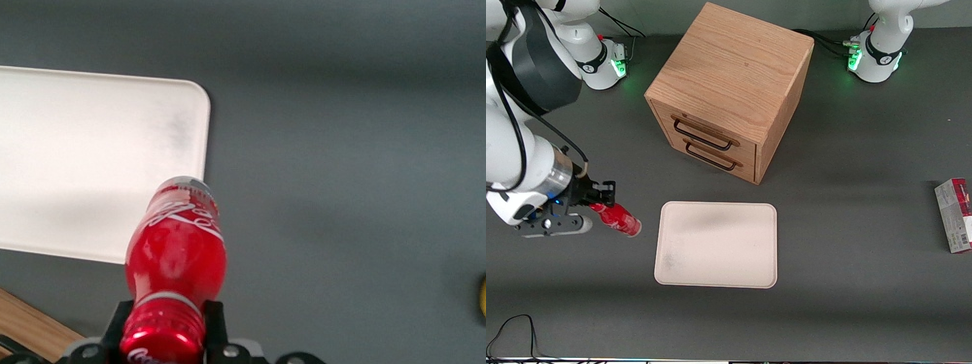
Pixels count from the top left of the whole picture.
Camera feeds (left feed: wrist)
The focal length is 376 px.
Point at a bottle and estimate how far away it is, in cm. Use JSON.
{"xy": [172, 278], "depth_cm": 15.1}
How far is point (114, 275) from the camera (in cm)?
56.0
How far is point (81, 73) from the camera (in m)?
0.520
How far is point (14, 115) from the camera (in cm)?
54.0
